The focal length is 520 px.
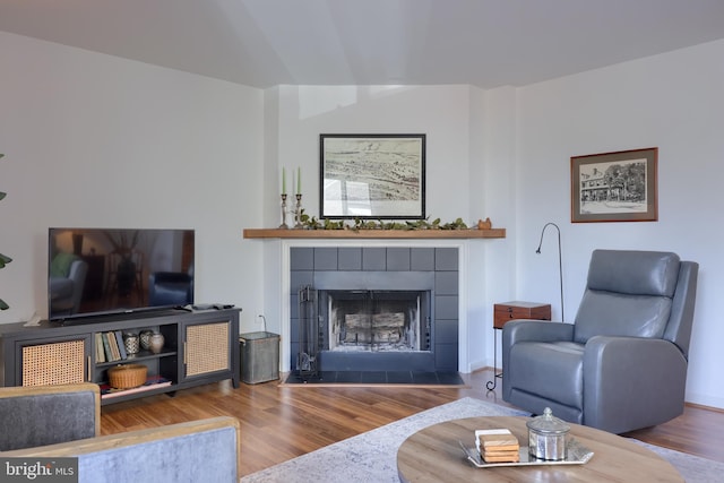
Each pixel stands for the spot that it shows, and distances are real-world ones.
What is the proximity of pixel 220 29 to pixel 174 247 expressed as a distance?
156cm

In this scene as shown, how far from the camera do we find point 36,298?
3504 mm

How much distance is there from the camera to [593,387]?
8.90ft

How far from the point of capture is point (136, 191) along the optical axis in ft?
13.1

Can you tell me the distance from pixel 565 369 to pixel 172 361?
267 cm

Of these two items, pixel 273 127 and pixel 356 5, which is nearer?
pixel 356 5

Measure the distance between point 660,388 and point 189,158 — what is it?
146 inches

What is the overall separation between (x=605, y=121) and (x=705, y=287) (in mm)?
1457

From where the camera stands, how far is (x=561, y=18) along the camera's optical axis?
318 cm

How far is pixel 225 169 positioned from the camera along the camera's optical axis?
4527 mm

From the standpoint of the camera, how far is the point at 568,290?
14.3ft

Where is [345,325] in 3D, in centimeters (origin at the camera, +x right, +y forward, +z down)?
(-15, 459, 74)

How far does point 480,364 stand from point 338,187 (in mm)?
2012

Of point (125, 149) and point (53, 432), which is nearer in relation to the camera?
point (53, 432)

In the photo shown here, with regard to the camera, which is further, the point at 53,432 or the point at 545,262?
the point at 545,262

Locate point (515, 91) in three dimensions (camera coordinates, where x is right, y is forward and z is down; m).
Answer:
(1.39, 4.72, -1.37)

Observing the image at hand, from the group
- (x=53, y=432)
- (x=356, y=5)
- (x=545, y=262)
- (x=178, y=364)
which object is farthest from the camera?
(x=545, y=262)

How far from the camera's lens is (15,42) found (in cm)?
341

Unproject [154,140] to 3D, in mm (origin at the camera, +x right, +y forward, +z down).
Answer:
(-1635, 4090, -793)

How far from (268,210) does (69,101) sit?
5.80ft

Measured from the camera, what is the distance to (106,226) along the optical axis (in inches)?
150

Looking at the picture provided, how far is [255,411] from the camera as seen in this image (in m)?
3.46

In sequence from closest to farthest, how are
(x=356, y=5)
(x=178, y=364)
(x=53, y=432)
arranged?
1. (x=53, y=432)
2. (x=356, y=5)
3. (x=178, y=364)
